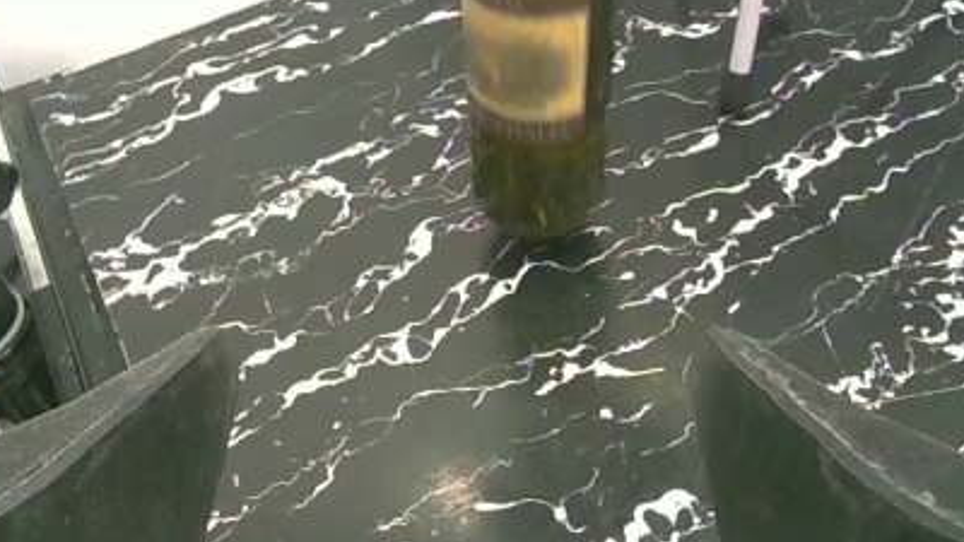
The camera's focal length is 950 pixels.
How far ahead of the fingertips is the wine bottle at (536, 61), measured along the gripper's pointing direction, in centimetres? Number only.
25.4
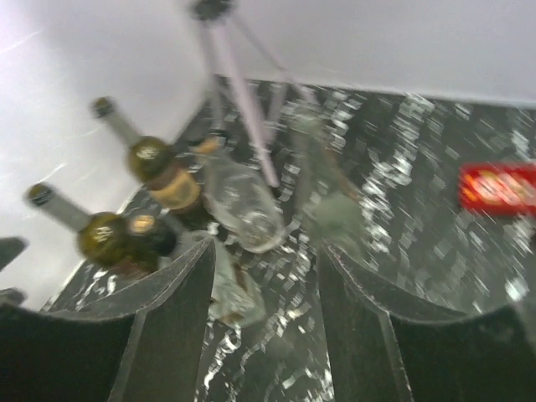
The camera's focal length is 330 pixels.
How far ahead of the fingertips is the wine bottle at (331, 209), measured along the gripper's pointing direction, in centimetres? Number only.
15.8
